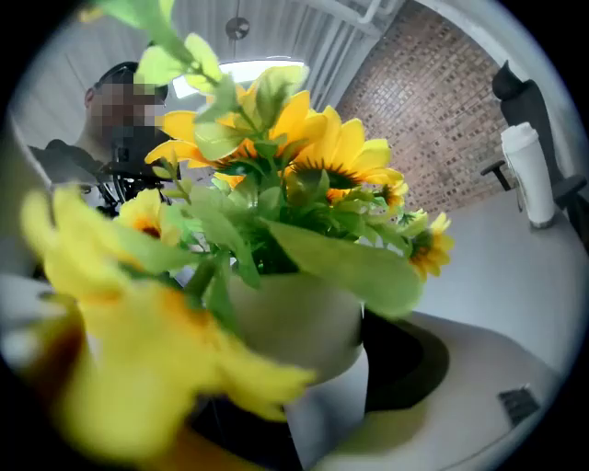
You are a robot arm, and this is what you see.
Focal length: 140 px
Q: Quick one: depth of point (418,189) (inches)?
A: roughly 51.4 inches
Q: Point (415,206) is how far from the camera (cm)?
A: roughly 143.9 centimetres
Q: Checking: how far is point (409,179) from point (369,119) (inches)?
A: roughly 36.3 inches
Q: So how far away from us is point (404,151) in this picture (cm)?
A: roughly 122.4 centimetres
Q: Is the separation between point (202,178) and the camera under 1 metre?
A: no
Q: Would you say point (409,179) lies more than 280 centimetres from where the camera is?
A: no
